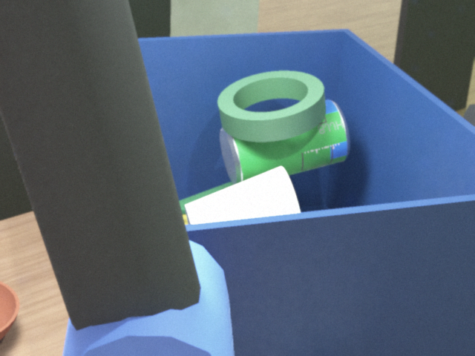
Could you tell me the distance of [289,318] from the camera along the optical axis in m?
0.683

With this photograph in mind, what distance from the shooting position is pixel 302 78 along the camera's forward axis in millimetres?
962

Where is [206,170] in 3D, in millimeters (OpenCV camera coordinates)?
(-35, -9, 1062)

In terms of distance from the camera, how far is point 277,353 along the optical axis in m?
0.695

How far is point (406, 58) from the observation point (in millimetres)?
3483

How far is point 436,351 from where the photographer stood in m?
0.743

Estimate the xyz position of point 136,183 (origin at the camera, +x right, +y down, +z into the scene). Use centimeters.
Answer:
(-5.1, 0.3, 47.4)

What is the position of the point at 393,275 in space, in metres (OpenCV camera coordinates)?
(0.115, 0.072, 0.695)

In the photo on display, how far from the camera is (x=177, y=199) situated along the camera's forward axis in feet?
1.685

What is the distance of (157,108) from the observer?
1010mm

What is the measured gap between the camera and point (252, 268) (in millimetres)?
654

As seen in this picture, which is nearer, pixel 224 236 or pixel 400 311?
pixel 224 236

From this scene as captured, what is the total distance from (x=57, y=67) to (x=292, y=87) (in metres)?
0.554

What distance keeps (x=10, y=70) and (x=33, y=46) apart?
0.019m

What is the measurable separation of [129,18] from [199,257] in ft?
0.565

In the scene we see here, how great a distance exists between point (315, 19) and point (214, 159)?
154.64 inches

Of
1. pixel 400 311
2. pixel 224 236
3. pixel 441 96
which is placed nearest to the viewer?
pixel 224 236

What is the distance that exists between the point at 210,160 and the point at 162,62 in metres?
0.132

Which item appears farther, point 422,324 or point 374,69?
point 374,69

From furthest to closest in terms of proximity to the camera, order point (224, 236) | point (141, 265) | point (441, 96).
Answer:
point (441, 96) → point (224, 236) → point (141, 265)

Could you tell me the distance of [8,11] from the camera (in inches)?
16.70

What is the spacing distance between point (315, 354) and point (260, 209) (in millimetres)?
122

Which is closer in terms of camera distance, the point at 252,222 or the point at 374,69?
the point at 252,222
